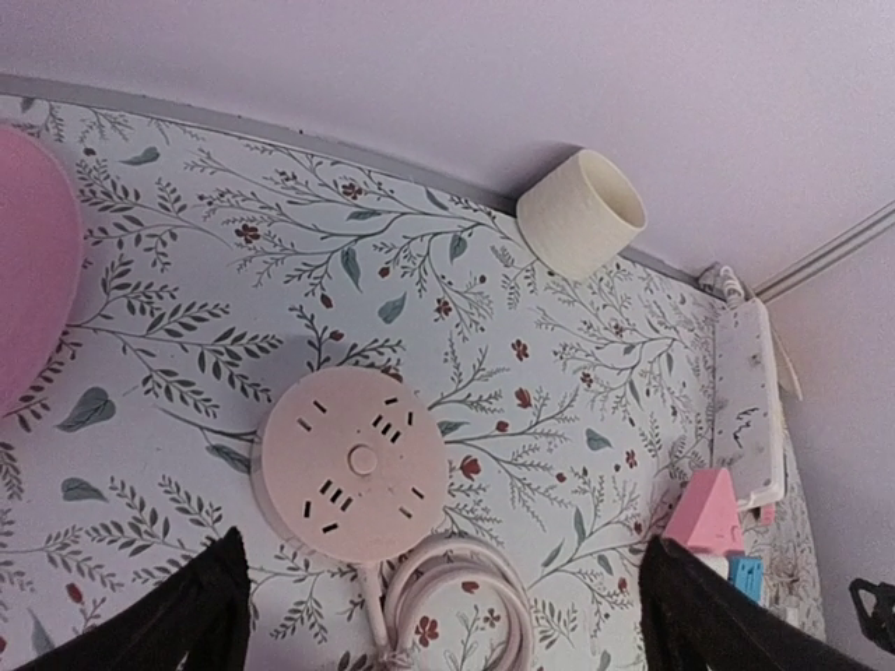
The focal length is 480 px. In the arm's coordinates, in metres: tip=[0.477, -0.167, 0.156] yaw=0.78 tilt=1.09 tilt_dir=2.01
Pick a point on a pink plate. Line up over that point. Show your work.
Pink plate: at (28, 267)
Going straight down, the gripper lands at: (279, 571)
Error right in the image ≈ -0.166 m
Error up in the image ≈ 0.118 m
Image right, in the arm's axes = (cos(yaw), sin(yaw)) = (cos(0.78), sin(0.78)) = (0.711, 0.703)
Image up, in the arm's axes = (-sin(yaw), cos(yaw)) = (-0.703, 0.711)
Move = error right × image right + error up × image up = -0.166 × (0.711, 0.703) + 0.118 × (-0.703, 0.711) = (-0.201, -0.033) m
Goal = tip + move = (0.477, -0.167) + (-0.201, -0.033) = (0.276, -0.200) m
Length of the move = √((-0.201)² + (-0.033)²) = 0.204 m
Already lined up (within 0.02 m)? 0.204 ≥ 0.02, so no
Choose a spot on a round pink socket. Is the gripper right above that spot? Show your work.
Round pink socket: at (351, 466)
Going straight down, the gripper lands at: (279, 571)
Error right in the image ≈ 0.023 m
Error up in the image ≈ 0.053 m
Image right, in the arm's axes = (cos(yaw), sin(yaw)) = (cos(0.78), sin(0.78)) = (0.711, 0.703)
Image up, in the arm's axes = (-sin(yaw), cos(yaw)) = (-0.703, 0.711)
Move = error right × image right + error up × image up = 0.023 × (0.711, 0.703) + 0.053 × (-0.703, 0.711) = (-0.021, 0.054) m
Goal = tip + move = (0.477, -0.167) + (-0.021, 0.054) = (0.456, -0.113) m
Length of the move = √((-0.021)² + 0.054²) = 0.058 m
Lined up (within 0.02 m)? 0.058 ≥ 0.02, so no
